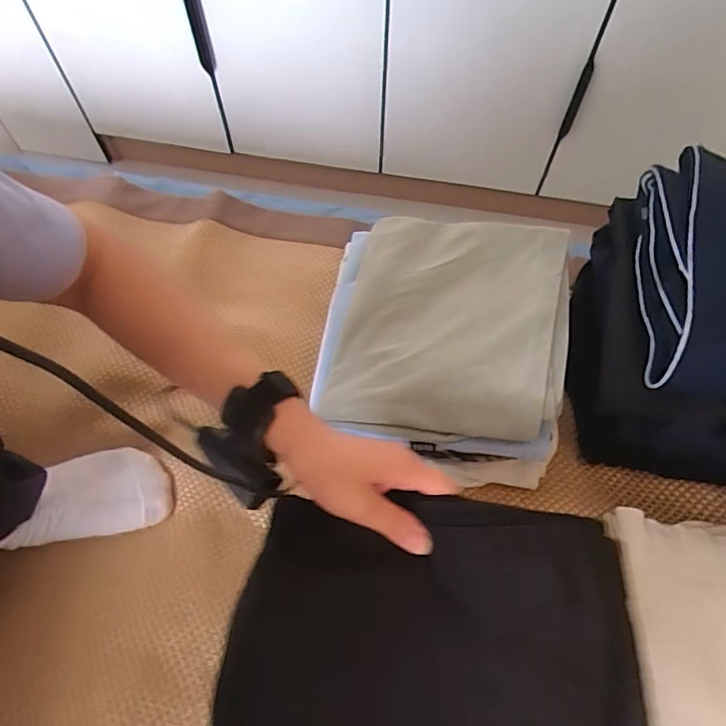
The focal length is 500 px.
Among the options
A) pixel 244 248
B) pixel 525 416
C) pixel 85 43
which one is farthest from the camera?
pixel 85 43

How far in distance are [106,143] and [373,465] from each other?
1.467 meters

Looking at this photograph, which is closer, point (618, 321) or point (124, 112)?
point (618, 321)

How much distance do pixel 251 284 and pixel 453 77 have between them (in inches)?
37.65

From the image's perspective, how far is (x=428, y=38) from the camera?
118.5 centimetres

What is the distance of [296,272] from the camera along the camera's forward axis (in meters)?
0.616

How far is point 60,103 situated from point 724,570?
170.3cm

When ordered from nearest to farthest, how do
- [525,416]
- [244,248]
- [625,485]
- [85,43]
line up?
[525,416] → [625,485] → [244,248] → [85,43]

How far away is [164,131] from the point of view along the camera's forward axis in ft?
4.482

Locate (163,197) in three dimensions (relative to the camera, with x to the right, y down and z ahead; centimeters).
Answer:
(-26.2, -21.8, 65.3)

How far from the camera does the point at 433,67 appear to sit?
4.176 ft

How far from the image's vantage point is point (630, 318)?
1.446ft

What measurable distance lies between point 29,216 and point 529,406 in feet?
1.234

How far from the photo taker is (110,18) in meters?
1.209

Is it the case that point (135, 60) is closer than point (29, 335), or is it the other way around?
point (29, 335)

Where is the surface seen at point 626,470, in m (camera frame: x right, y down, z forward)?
(0.257, 0.105, 0.484)

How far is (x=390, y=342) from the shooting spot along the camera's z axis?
49.3 centimetres

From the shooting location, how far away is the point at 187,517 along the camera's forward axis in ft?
1.594

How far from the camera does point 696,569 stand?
0.409m

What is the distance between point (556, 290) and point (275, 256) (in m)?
0.339

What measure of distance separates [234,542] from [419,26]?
1.196 meters

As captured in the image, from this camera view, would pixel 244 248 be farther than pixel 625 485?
Yes

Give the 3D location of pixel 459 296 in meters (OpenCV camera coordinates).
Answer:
(0.099, -0.068, 0.511)
